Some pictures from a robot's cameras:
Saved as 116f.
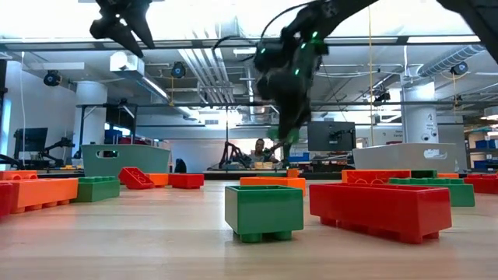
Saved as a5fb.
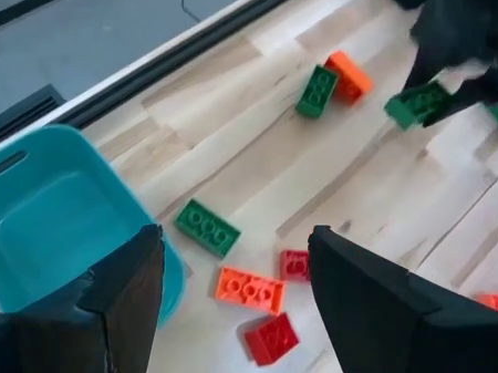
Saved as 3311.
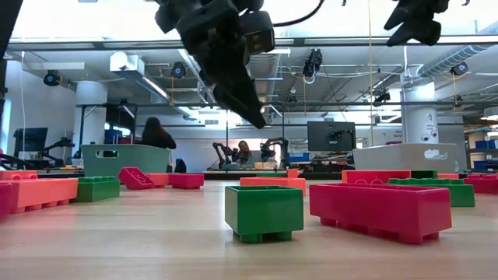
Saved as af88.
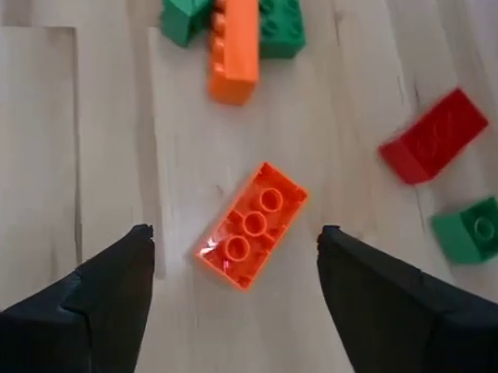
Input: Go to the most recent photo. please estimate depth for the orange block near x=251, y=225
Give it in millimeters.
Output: 193
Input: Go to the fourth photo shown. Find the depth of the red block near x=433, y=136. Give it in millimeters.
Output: 218
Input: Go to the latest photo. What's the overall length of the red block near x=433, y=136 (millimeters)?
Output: 66
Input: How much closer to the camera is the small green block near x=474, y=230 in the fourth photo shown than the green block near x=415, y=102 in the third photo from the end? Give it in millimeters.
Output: 131
